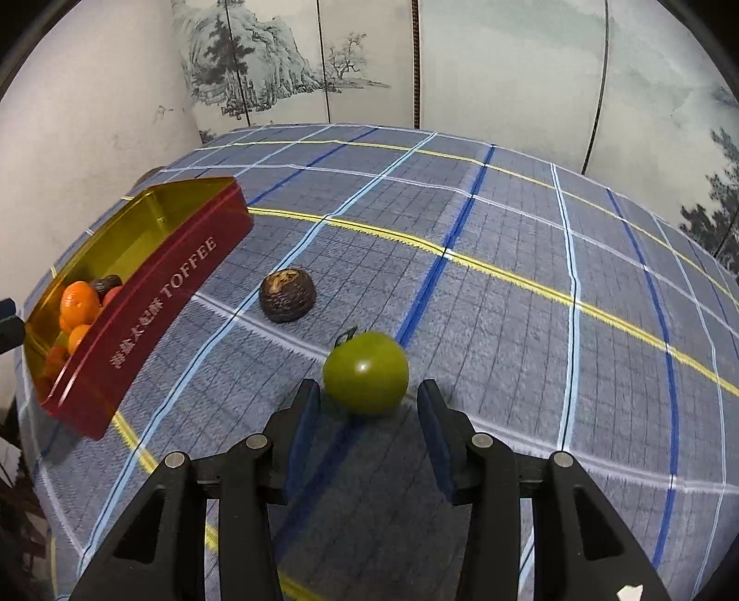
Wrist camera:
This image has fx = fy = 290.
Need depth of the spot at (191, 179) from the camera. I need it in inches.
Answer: 8.9 inches
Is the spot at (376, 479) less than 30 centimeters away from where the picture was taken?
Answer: yes
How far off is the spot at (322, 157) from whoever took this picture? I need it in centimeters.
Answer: 34.6 centimeters
